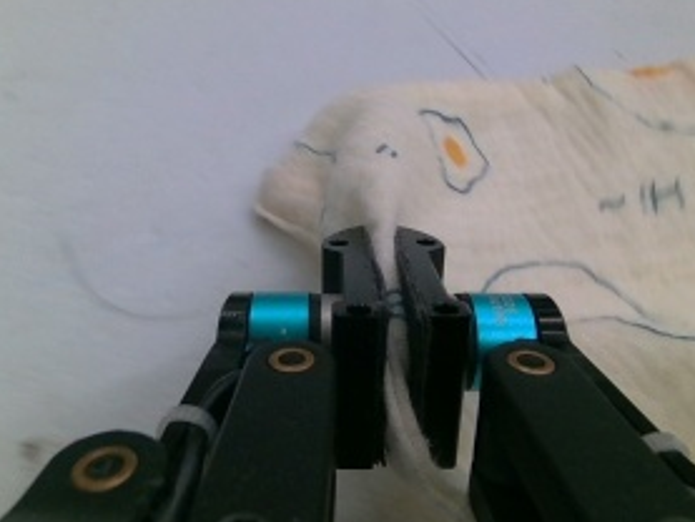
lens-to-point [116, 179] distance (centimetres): 15.1
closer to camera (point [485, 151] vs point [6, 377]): point [6, 377]
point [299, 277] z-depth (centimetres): 13.3
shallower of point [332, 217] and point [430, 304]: point [430, 304]
